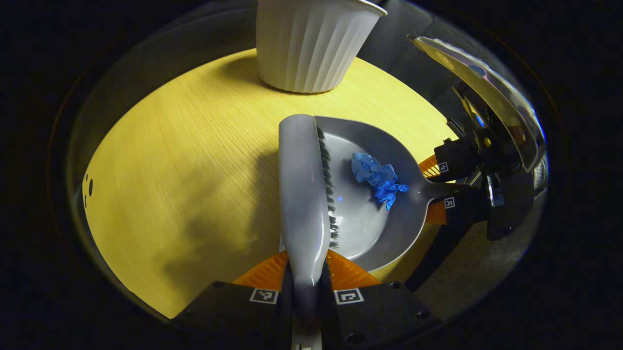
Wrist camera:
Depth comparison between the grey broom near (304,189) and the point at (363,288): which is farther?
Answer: grey broom near (304,189)
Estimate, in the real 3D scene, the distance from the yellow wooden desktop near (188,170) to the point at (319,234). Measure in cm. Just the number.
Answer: 20.3
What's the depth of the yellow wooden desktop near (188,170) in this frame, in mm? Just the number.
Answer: 178
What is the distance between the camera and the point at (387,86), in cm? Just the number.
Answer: 35.4
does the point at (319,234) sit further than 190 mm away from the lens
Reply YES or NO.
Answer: NO
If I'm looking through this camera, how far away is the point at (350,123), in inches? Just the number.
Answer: 7.8
